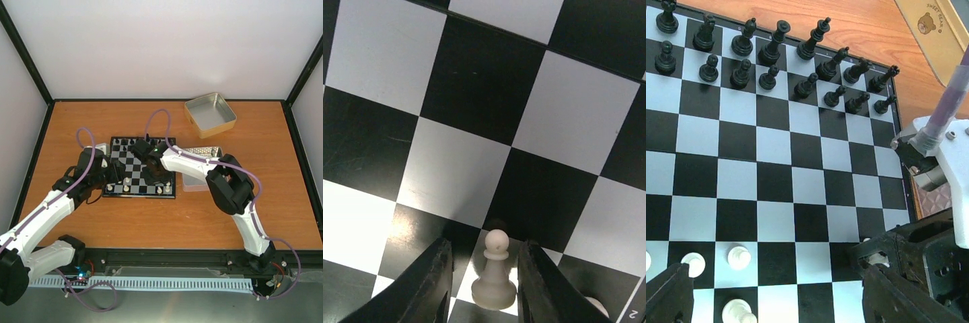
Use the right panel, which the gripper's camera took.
In the pointing direction, the distance still to close between the jaws and the board @ (763, 184) is 0.14 m.
From the hand's current position, the board @ (763, 184) is to the left.
